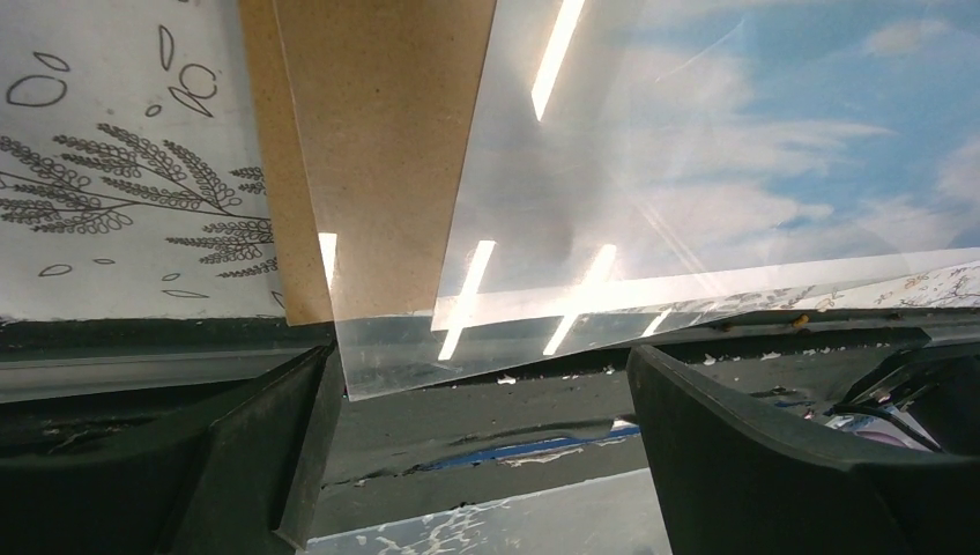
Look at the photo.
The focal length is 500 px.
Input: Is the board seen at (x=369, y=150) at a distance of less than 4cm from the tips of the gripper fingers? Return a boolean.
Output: False
